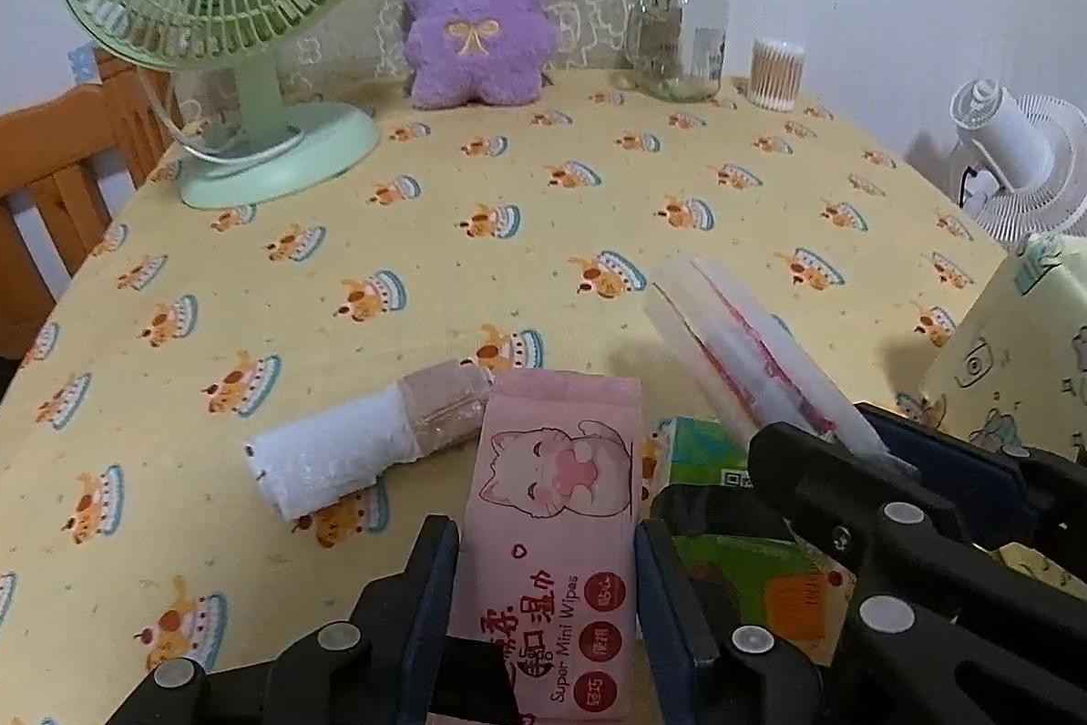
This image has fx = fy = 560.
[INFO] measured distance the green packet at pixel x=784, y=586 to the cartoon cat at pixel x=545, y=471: 8 cm
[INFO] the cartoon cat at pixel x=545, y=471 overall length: 3 cm
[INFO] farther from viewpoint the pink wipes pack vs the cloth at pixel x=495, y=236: the cloth
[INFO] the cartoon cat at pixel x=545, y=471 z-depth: 13 cm
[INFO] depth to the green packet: 14 cm
